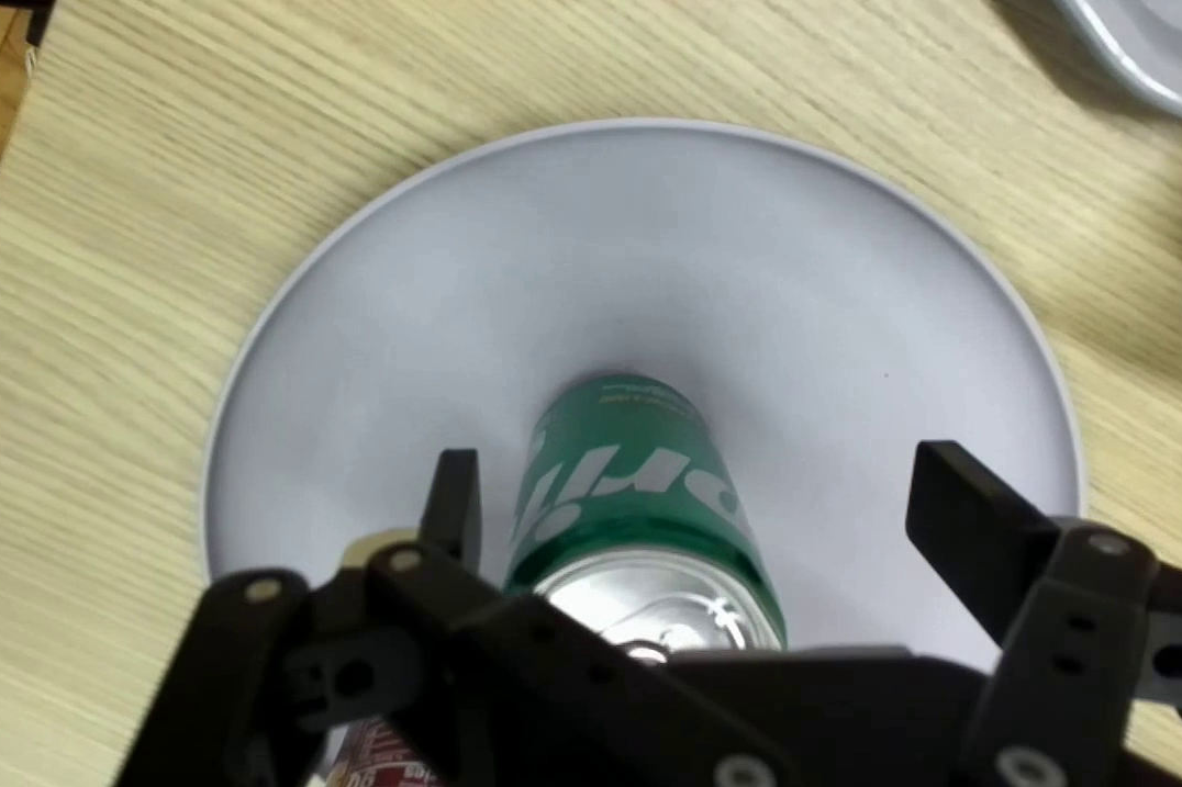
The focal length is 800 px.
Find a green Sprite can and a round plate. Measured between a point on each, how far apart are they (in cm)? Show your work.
Green Sprite can: at (632, 533), depth ≈ 14.5 cm
Round plate: at (681, 250), depth ≈ 22.6 cm
Offset across the image ≈ 6.9 cm
Depth offset = 22.6 - 14.5 = 8.1 cm
Straight-line distance = sqrt(offset across the image^2 + depth offset^2) = sqrt(6.9^2 + 8.1^2) = 10.6 cm
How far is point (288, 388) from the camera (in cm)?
23.9
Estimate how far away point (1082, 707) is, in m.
0.075
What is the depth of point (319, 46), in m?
0.216
